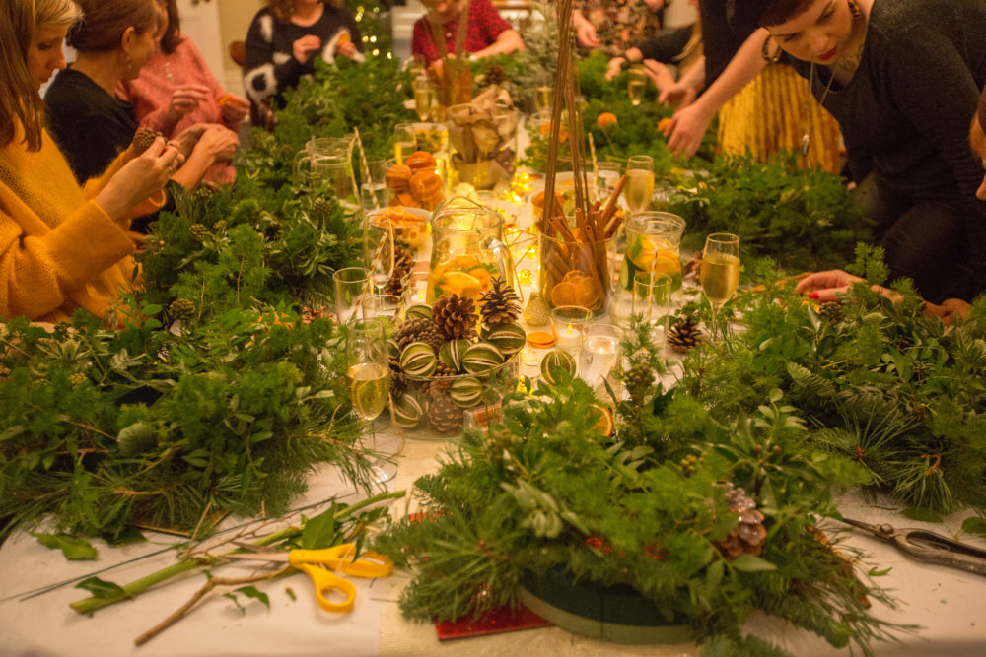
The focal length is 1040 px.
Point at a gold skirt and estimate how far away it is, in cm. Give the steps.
Position in the image: (779, 120)
Opposite edges: (724, 104), (841, 140)
Span in the image = sqrt((841 - 724)**2 + (140 - 104)**2) = 122 px
True span ~ 30.6 cm
Depth = focal length * true span / span in the image = 1040 * 30.6 / 122 = 260.9 cm
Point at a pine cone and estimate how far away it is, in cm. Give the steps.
Position in the image: (744, 527)
Opposite edges: (740, 489), (743, 554)
Span in the image = sqrt((743 - 740)**2 + (554 - 489)**2) = 65 px
True span ~ 7.2 cm
Depth = focal length * true span / span in the image = 1040 * 7.2 / 65 = 115.2 cm
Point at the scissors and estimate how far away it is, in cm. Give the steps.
Position in the image: (323, 572)
Opposite edges: (223, 555), (390, 572)
Span in the image = sqrt((390 - 223)**2 + (572 - 555)**2) = 168 px
True span ~ 19.9 cm
Depth = focal length * true span / span in the image = 1040 * 19.9 / 168 = 123.2 cm
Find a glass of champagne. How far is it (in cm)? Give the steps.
Position in the image: (368, 376)
Opposite edges: (362, 319), (380, 483)
Span in the image = sqrt((380 - 362)**2 + (483 - 319)**2) = 165 px
True span ~ 21.4 cm
Depth = focal length * true span / span in the image = 1040 * 21.4 / 165 = 134.9 cm
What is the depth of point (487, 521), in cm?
118.2
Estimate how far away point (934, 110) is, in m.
1.92
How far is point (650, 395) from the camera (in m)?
1.31
